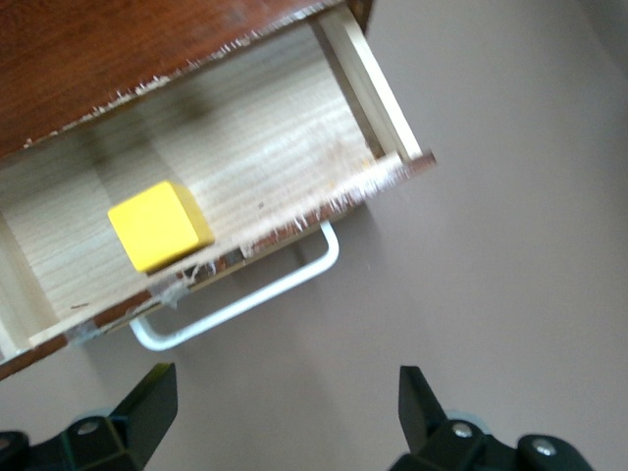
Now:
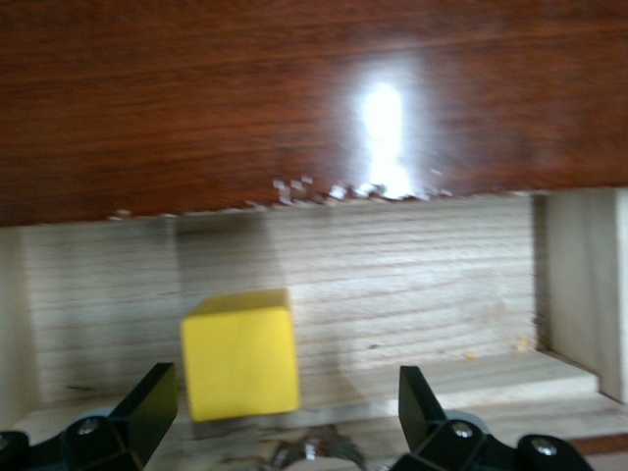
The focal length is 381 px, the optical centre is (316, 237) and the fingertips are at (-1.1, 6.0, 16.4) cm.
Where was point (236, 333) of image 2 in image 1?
[141, 207]
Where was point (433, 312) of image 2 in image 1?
[291, 167]
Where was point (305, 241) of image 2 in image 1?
[187, 153]
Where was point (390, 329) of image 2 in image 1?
[267, 189]
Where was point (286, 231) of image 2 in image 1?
[171, 150]
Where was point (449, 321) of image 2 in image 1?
[306, 168]
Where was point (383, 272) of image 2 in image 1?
[246, 153]
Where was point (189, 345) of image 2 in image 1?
[115, 226]
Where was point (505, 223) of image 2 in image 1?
[317, 86]
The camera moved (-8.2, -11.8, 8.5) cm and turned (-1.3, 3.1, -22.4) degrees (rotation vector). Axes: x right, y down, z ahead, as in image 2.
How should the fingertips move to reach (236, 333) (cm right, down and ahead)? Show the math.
Match in image 1: (141, 207)
Lens distortion: small
With the camera's turn undone = (141, 207) rotated by (1.3, -3.1, 22.4) degrees = (142, 127)
Disparity in y = 127 - 333 = -206 px
Pixels from centre = 127 - 237 = -110 px
Depth = (focal length * move down - pixels from centre * move ahead) / disparity = (381 * (-11.8) - (-110) * 8.5) / (-206) = (-4495.8 - (-935)) / (-206) = -3560.8 / (-206) = 17.3 cm
Right of the camera = (x - centre x) * depth / focal length = (236 - 316) * 17.3 / 381 = -3.6 cm
Down from the camera = (y - centre y) * depth / focal length = (333 - 237) * 17.3 / 381 = 4.4 cm
Offset = (right, down, depth) - fingertips = (-3.6, 4.4, 17.3) - (-1.1, 6.0, 16.4) = (-2.5, -1.6, 0.9) cm
Would closing now pinch that exact spot? maybe
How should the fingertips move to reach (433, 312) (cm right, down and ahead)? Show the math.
Match in image 1: (291, 167)
Lens distortion: small
With the camera's turn undone = (291, 167) rotated by (1.3, -3.1, 22.4) degrees = (301, 150)
Disparity in y = 150 - 312 = -162 px
Pixels from centre = 150 - 237 = -87 px
Depth = (focal length * move down - pixels from centre * move ahead) / disparity = (381 * (-11.8) - (-87) * 8.5) / (-162) = (-4495.8 - (-739.5)) / (-162) = -3756.3 / (-162) = 23.2 cm
Right of the camera = (x - centre x) * depth / focal length = (433 - 316) * 23.2 / 381 = 7.1 cm
Down from the camera = (y - centre y) * depth / focal length = (312 - 237) * 23.2 / 381 = 4.6 cm
Offset = (right, down, depth) - fingertips = (7.1, 4.6, 23.2) - (-1.1, 6.0, 16.4) = (8.2, -1.4, 6.8) cm
Would closing now pinch that exact spot? no
